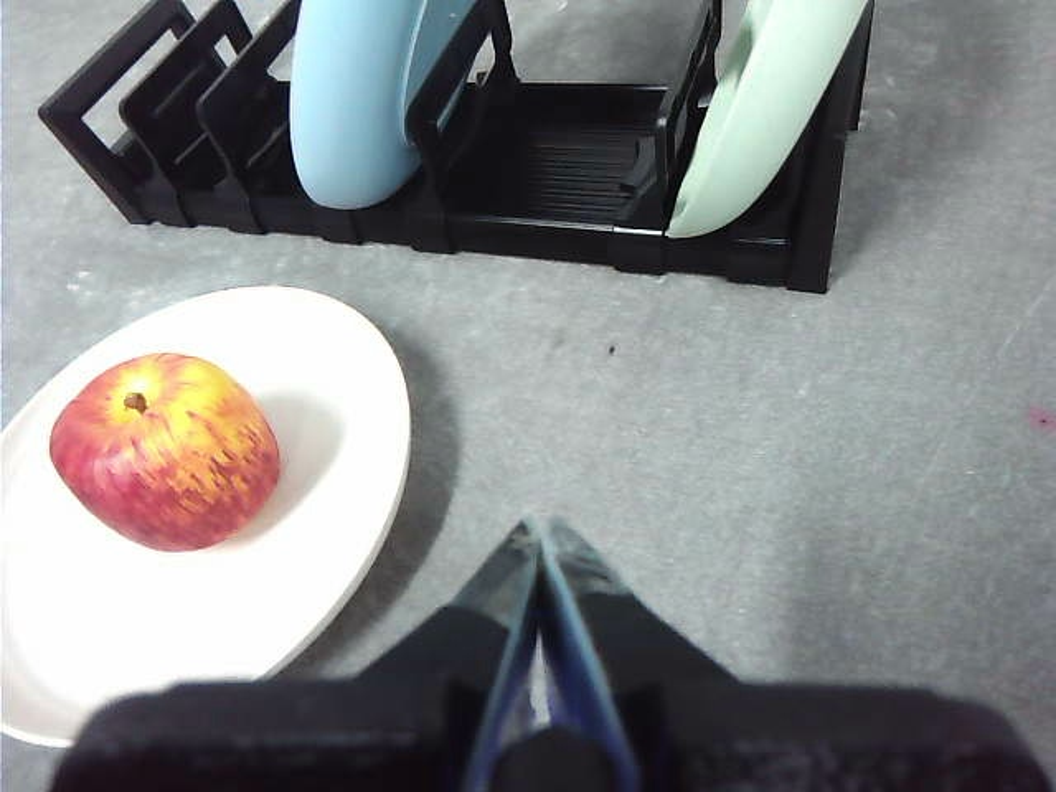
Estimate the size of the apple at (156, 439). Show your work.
Real size ~ 7.6 cm
Opposite edges: (96, 379), (242, 525)
Size in pixels = sqrt((242 - 96)**2 + (525 - 379)**2) = 206 px
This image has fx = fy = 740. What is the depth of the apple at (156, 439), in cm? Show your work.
Depth = focal length * real size / size in pixels = 740 * 7.6 / 206 = 27.3 cm
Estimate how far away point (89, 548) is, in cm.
31.3
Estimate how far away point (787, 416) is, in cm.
28.3
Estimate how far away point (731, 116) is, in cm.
21.7
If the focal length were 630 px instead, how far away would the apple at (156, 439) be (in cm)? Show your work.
Depth = focal length * real size / size in pixels = 630 * 7.6 / 206 = 23.2 cm
